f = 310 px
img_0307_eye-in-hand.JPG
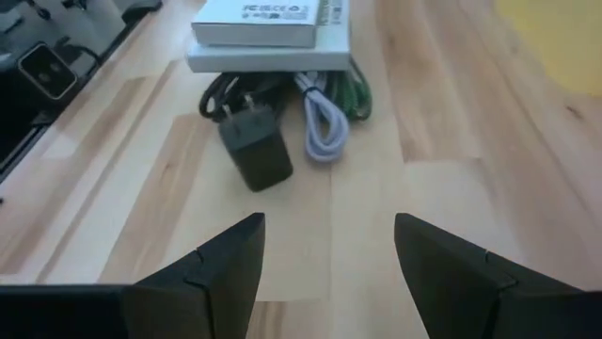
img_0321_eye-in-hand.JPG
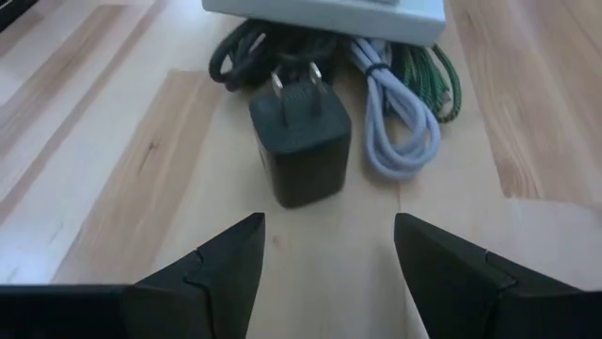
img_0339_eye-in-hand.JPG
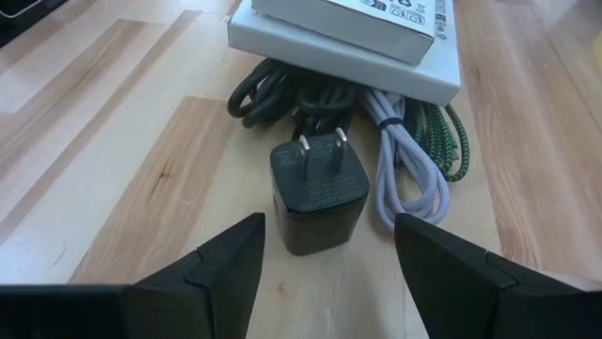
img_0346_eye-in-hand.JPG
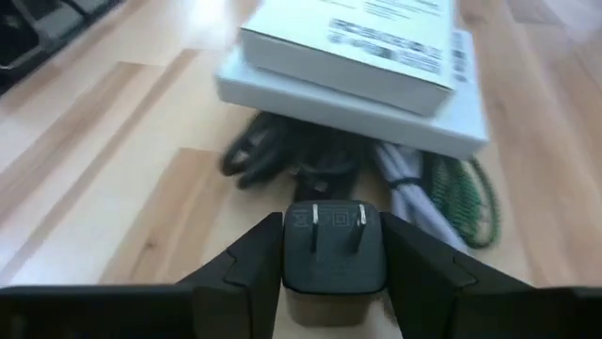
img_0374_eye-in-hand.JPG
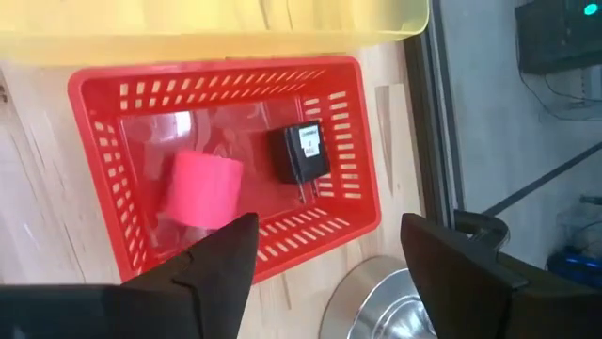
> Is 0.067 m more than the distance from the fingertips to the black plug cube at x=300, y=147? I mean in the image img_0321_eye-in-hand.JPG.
Yep.
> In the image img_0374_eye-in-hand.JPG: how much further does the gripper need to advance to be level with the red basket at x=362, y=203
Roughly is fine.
About 0.10 m.
